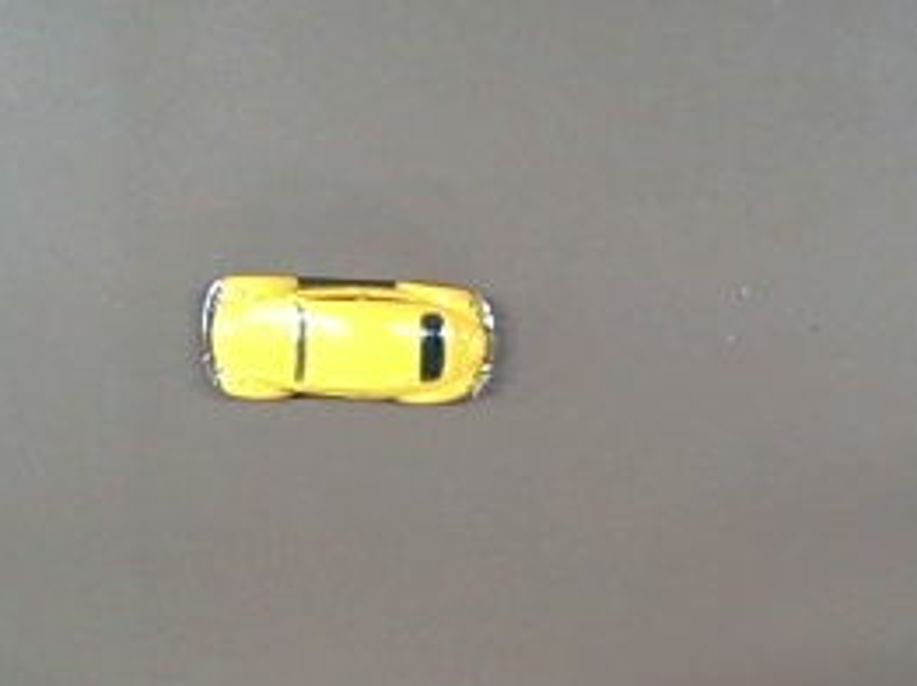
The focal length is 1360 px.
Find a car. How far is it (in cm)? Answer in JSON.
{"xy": [288, 337], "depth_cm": 50.7}
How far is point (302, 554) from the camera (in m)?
0.56
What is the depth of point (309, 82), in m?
0.52
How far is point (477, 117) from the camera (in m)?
0.52
